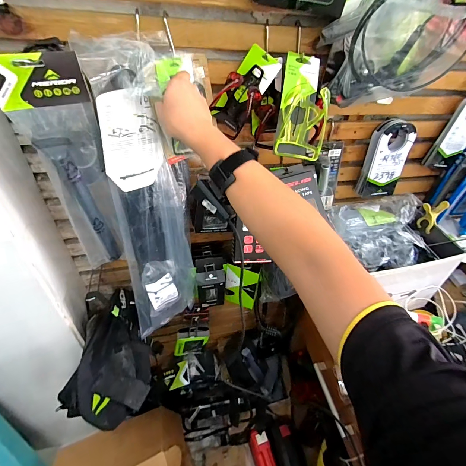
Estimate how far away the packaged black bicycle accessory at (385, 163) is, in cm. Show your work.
Edges: (401, 119), (368, 198)
Physical span ≈ 22.5 cm
Span in pixels = sqrt((401 - 368)^2 + (198 - 119)^2) = 86 px
Focal length ≈ 280 px
Depth = focal length * physical span / span in pixels = 280 * 22.5 / 86 = 73.3 cm
